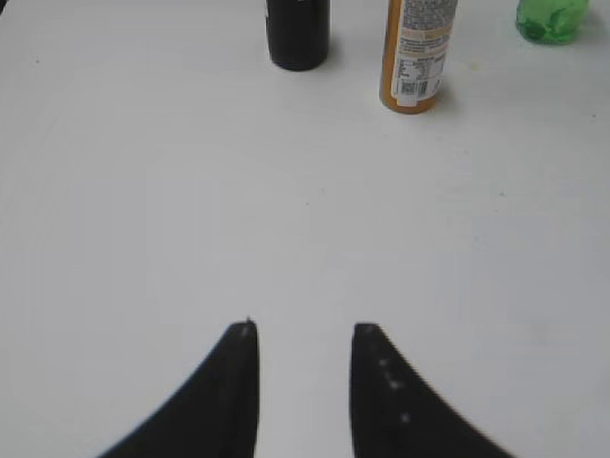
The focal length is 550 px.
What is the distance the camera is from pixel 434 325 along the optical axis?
1.191 ft

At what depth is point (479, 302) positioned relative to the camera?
0.37m

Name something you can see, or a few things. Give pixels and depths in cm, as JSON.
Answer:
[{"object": "juice", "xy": [423, 33], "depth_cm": 41.8}]

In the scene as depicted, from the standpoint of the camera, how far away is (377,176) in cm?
44.1

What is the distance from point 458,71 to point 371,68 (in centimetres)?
8.0

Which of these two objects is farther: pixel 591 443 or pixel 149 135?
pixel 149 135

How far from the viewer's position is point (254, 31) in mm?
565

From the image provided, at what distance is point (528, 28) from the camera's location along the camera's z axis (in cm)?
53.9

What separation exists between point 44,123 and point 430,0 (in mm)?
341

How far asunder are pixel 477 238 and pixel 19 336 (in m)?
0.32

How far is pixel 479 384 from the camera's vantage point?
33.9cm

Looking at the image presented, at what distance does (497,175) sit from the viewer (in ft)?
1.44

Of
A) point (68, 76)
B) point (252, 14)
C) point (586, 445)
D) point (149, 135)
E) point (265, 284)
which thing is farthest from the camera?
point (252, 14)

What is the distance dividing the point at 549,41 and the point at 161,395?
0.47 metres

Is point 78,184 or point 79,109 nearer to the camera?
point 78,184

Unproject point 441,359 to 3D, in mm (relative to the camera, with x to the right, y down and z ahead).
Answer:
(84, 80, 349)

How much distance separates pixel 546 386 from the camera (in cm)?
33.8

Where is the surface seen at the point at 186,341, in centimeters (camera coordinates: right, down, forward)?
(-7.7, 7.3, 36.0)
